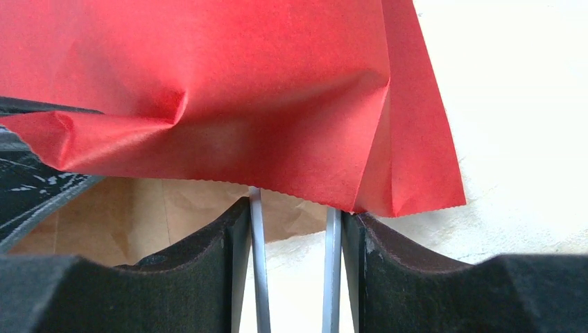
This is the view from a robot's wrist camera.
What's the distance between the gripper's fingertips and the red paper at pixel (x=272, y=95)? Answer in centimetres. Leave out the unit.
7.4
